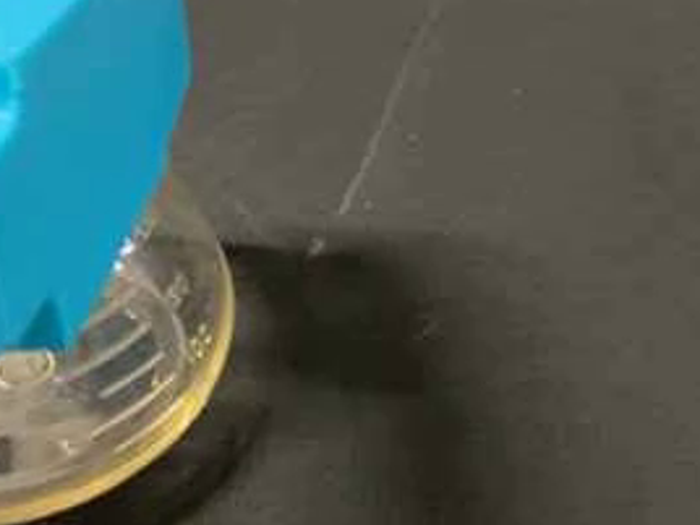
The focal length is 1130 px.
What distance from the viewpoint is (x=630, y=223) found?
0.847 ft

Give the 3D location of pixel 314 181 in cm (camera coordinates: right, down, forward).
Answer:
(-0.9, -2.0, 27.7)

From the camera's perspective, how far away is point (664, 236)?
25.5 centimetres

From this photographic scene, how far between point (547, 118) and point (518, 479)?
0.101m

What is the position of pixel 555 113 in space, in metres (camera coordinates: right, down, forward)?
(0.052, -0.038, 0.284)

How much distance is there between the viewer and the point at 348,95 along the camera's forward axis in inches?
11.67

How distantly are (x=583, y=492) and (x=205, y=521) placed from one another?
0.071 metres

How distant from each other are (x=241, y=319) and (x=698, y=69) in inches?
5.35

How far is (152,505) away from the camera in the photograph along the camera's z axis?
227 mm

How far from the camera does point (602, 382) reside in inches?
9.15

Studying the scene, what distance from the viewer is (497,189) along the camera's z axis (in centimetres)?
26.9

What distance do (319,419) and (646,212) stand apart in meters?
0.089

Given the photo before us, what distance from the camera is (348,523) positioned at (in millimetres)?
220

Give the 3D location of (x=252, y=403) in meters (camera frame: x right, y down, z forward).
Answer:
(-0.020, 0.028, 0.239)

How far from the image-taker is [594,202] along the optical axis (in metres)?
0.263

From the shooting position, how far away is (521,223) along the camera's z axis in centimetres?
26.2
